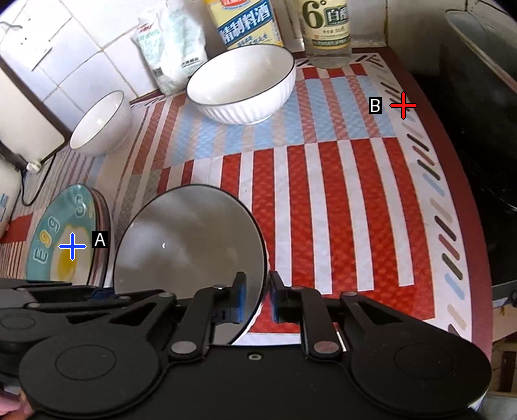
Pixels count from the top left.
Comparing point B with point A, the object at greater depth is point A.
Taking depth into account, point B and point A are 44.1 cm apart.
